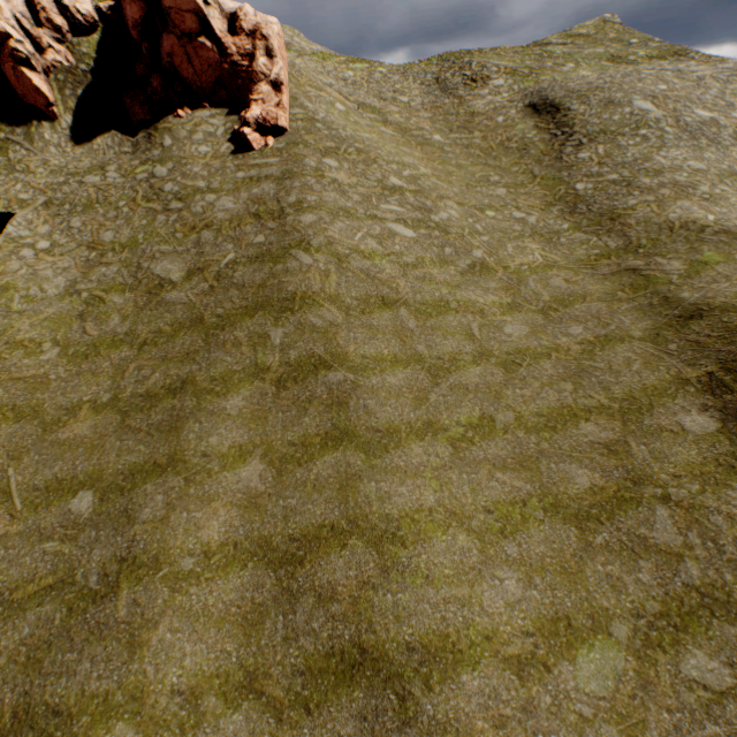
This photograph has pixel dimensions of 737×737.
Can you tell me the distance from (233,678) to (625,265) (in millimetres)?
23009

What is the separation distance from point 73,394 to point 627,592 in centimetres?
2023

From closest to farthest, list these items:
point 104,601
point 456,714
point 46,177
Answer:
1. point 456,714
2. point 104,601
3. point 46,177

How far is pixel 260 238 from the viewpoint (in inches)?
717

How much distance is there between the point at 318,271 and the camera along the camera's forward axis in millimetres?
16766

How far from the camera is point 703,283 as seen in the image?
16391 mm

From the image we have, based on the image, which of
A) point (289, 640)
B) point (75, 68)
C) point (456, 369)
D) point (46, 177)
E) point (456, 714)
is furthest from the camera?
point (75, 68)

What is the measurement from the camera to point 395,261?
18.1 m

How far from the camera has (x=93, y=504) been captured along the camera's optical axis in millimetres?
12297

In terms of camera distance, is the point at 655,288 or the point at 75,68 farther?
the point at 75,68

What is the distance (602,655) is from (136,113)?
114ft

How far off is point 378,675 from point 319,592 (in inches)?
93.5

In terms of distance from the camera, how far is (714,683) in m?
8.79

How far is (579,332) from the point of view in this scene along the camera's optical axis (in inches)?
633

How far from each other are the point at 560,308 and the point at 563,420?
644 cm

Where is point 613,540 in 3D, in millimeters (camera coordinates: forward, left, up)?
(10812, -7180, -5051)

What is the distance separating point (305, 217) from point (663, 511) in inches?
731

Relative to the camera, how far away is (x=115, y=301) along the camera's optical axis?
57.2 ft

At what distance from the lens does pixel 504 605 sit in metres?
9.88

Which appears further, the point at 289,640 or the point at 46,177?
the point at 46,177

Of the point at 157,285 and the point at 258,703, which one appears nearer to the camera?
the point at 258,703

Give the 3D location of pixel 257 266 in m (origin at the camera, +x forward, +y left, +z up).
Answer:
(17.22, 5.19, 4.76)

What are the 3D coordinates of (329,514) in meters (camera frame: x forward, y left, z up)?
(11.34, 1.19, -4.48)
